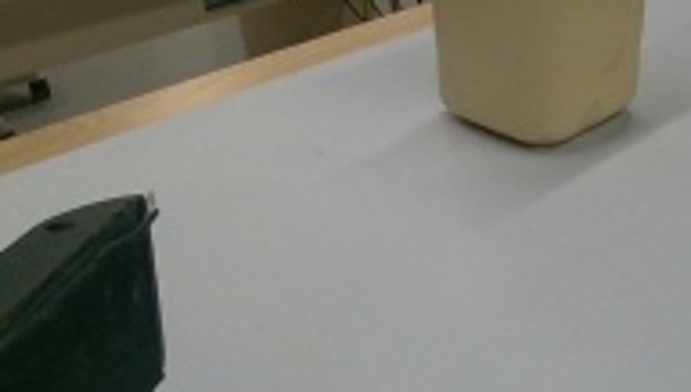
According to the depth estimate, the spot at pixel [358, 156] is 0.377 m from the camera.
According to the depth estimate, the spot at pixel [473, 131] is 0.386 m from the camera.
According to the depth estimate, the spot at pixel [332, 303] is 0.281 m from the camera.
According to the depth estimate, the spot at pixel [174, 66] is 2.206 m from the camera.
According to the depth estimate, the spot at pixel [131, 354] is 0.092 m from the camera.
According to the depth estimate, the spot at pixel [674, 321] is 0.249 m from the camera.
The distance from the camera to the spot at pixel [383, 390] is 0.241 m.
